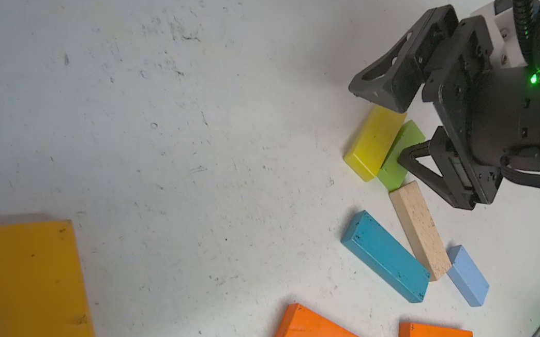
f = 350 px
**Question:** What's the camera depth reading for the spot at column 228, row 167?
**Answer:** 9.9 in

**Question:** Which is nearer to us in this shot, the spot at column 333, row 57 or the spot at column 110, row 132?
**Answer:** the spot at column 110, row 132

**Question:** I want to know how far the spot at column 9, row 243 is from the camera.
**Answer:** 7.4 in

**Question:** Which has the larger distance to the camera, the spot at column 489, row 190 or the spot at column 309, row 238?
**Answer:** the spot at column 309, row 238

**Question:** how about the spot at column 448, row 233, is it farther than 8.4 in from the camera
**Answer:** yes

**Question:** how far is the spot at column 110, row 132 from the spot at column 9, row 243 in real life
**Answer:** 2.7 in

